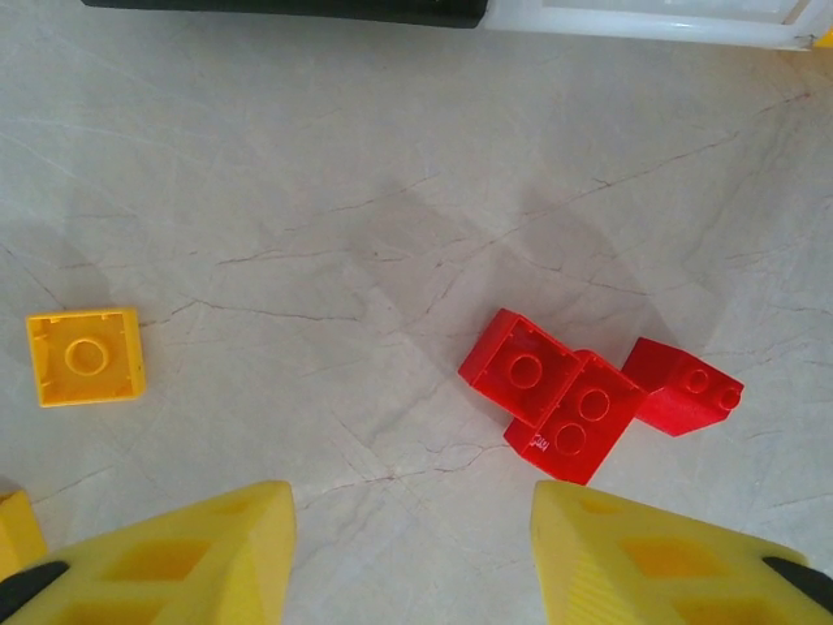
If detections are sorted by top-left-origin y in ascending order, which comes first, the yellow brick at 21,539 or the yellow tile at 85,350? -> The yellow tile
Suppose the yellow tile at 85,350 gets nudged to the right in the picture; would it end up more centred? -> Yes
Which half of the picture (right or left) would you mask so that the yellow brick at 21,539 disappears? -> Left
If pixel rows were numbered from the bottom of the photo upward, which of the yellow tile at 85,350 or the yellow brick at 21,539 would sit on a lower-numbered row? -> The yellow brick
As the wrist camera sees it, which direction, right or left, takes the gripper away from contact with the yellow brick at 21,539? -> Right
